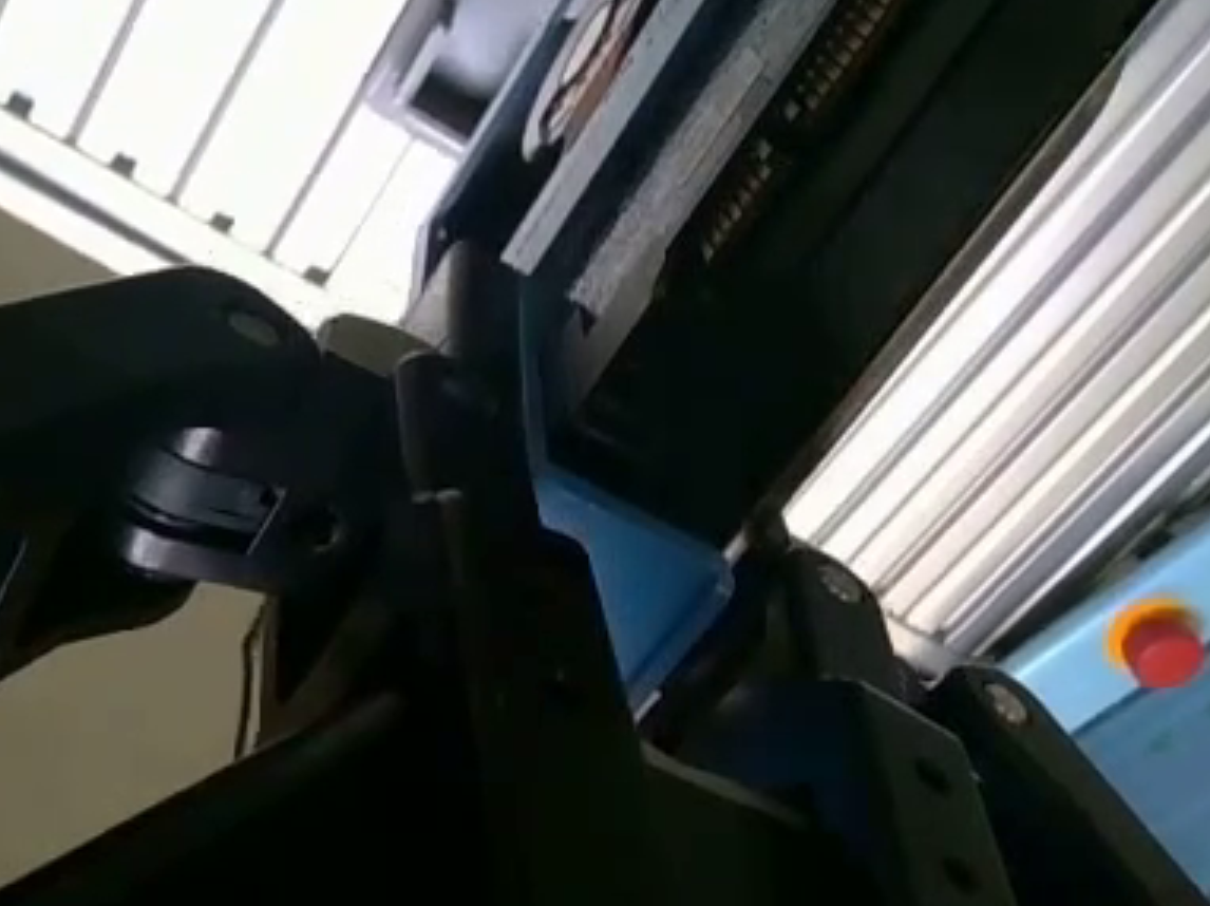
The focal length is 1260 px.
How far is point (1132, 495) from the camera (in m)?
0.53
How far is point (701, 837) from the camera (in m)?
0.09
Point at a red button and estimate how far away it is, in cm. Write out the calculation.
Location: (1157, 654)
Opposite edges: (1138, 619), (1185, 682)
Apparent span = √((1185 − 1138)² + (682 − 619)²) = 79 px
Physical span ≈ 3.0 cm
Distance from the camera = focal length × physical span / apparent span = 1260 × 3.0 / 79 = 47.8 cm
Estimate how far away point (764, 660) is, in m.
0.12
